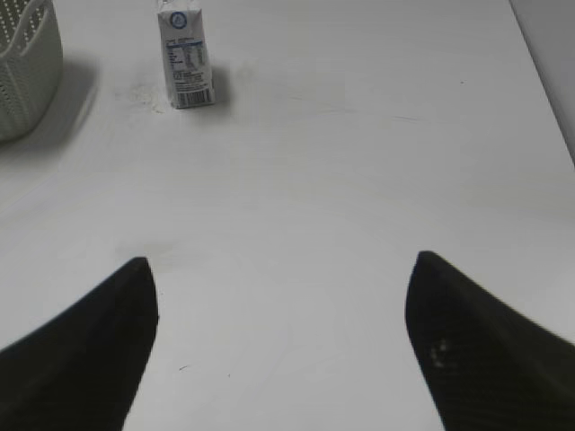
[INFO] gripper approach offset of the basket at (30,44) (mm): 284
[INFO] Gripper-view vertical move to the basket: up
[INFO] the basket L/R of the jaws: left
